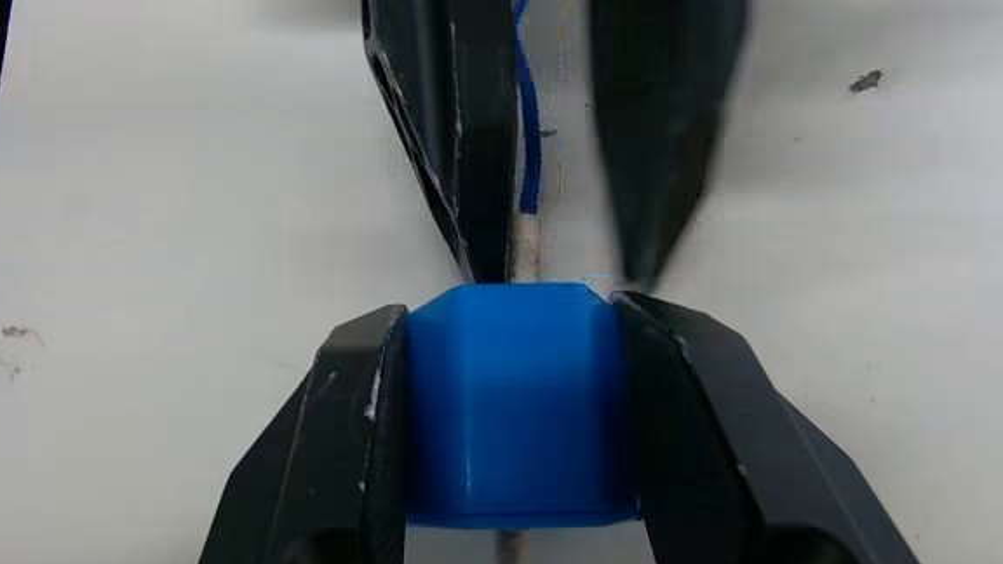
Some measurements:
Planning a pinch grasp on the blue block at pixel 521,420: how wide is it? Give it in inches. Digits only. 1
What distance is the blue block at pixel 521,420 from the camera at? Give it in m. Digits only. 0.08
